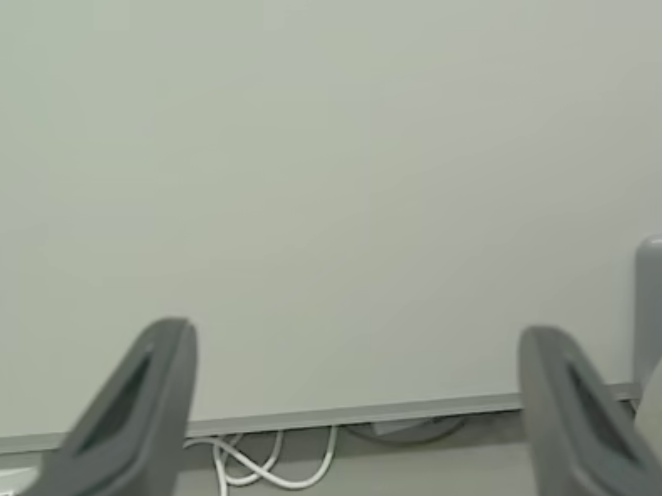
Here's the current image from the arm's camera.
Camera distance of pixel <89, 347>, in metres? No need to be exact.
0.83 m
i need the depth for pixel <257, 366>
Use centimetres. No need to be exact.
82 cm
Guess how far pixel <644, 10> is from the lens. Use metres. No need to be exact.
0.66 m
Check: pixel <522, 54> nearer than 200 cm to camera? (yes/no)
Yes
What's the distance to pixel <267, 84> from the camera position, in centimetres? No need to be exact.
70 cm
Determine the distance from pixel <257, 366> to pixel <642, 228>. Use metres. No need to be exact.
0.39 m
